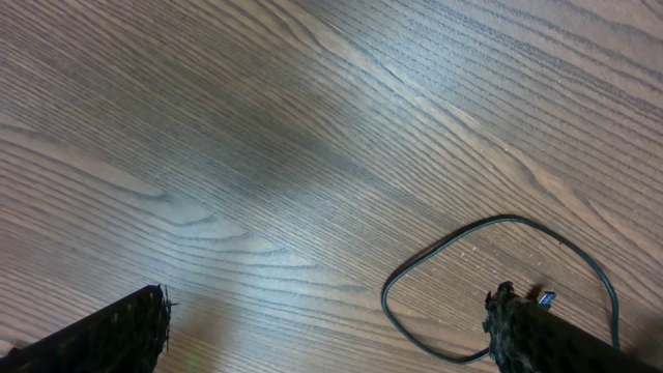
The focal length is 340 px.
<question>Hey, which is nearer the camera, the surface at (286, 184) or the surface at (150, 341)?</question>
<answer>Closer: the surface at (150, 341)</answer>
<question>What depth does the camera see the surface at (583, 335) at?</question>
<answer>2.7 in.</answer>
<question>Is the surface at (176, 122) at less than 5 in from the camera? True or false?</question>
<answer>false</answer>
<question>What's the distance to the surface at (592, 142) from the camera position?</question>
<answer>10.2 in, roughly.</answer>
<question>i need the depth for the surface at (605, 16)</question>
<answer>I'd estimate 8.9 in.</answer>
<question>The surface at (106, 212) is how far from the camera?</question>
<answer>Estimated at 10.1 in.</answer>
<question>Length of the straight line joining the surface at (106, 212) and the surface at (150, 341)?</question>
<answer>They're about 8.4 in apart.</answer>
